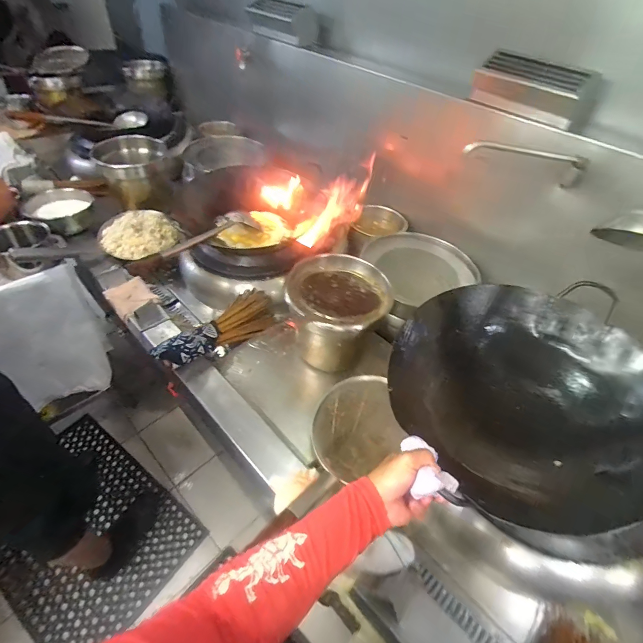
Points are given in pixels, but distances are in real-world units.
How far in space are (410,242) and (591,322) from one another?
502 mm

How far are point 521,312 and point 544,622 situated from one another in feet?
1.773

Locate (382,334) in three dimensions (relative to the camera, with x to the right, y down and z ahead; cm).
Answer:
(14.0, 2.9, 83.7)

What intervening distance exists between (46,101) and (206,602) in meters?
2.580

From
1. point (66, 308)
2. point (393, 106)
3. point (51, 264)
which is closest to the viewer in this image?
point (51, 264)

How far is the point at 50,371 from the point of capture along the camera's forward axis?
1.198 metres

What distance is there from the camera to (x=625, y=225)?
0.546 meters

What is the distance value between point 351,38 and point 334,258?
1.165m

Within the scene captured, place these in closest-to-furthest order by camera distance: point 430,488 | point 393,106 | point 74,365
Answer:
point 430,488 < point 74,365 < point 393,106

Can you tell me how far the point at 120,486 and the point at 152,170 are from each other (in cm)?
121.5

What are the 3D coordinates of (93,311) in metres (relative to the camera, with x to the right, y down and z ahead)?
(-0.770, -0.033, 1.221)

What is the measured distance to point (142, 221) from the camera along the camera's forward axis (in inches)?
44.83

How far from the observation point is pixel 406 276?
1.063 m

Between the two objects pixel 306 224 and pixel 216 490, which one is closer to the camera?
pixel 306 224

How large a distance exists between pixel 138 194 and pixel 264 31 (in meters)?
0.781

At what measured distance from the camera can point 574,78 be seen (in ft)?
2.585

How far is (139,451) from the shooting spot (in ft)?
5.183

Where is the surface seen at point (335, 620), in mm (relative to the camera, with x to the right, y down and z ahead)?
(27, 587, 710)

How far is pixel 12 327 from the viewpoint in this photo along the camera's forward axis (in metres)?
0.998

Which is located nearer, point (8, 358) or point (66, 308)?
point (8, 358)

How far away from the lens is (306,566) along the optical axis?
39.8 centimetres

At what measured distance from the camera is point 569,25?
89.5 cm

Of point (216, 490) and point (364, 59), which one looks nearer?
point (364, 59)
